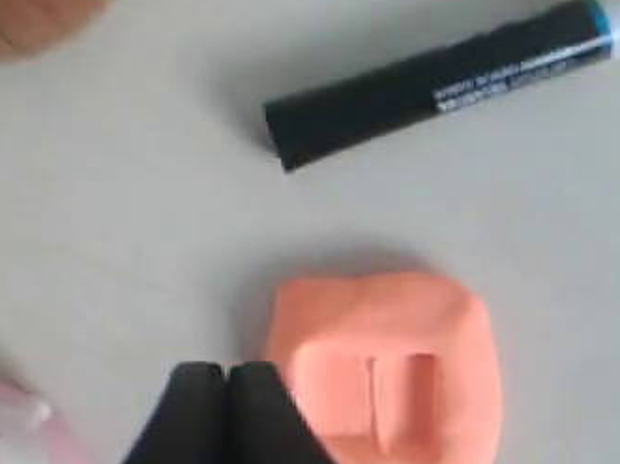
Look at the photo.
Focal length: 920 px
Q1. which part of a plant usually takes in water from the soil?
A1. the roots

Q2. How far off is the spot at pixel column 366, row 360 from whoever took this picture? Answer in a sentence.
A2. The range from the camera to the spot at pixel column 366, row 360 is 0.214 m.

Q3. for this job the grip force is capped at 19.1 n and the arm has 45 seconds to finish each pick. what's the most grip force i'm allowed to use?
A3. the grip force is capped at 19.1 n.

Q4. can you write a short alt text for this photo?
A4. a blurry close-up from above of several items on a light grey surface, with a dark gripper at the bottom edge.

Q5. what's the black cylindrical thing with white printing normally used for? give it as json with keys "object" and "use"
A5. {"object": "marker pen", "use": "writing or drawing"}

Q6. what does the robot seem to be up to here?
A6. it seems to be reaching for one of the things on a pale tabletop, though it isn't holding anything yet.

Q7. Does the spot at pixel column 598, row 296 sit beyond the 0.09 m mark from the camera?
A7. yes

